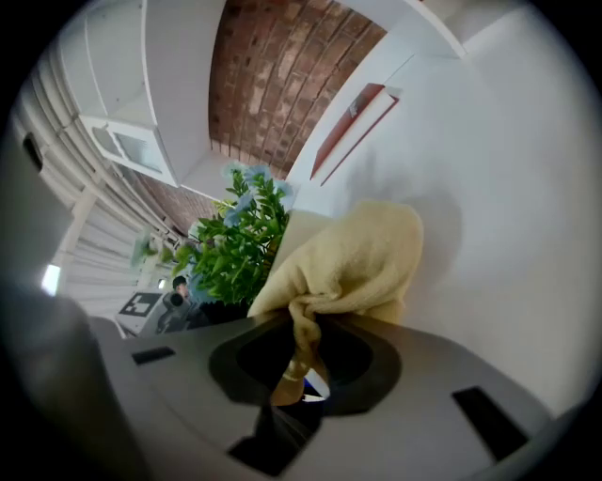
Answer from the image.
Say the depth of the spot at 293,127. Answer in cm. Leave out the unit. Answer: 49.4
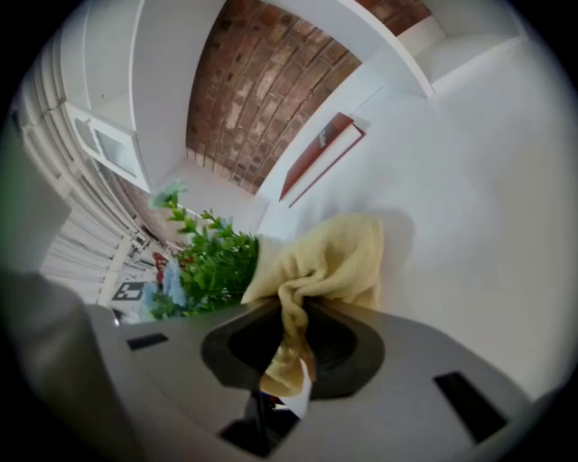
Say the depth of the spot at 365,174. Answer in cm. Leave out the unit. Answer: 17.6
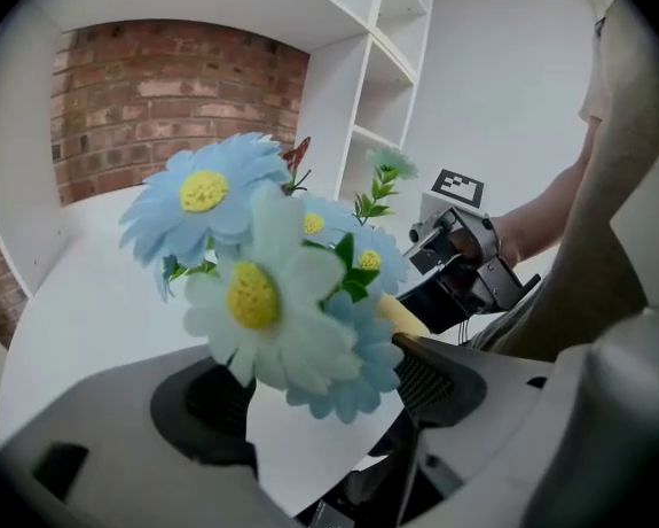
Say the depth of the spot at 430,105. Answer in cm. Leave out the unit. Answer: 58.9
